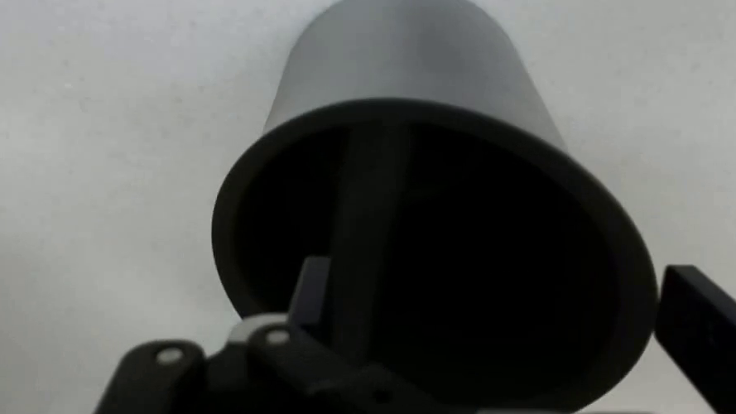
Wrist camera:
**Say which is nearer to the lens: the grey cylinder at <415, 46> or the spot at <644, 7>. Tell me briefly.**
The grey cylinder at <415, 46>.

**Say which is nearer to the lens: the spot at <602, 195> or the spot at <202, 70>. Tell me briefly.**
The spot at <602, 195>.

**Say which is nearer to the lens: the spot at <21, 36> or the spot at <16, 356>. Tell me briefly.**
The spot at <21, 36>.

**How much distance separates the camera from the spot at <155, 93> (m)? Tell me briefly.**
0.371 m or so.

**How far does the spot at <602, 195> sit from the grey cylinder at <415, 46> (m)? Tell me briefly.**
Roughly 0.096 m.

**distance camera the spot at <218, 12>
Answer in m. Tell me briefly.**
Somewhere near 0.339 m.

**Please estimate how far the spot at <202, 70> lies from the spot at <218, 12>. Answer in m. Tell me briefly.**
They're about 0.038 m apart.

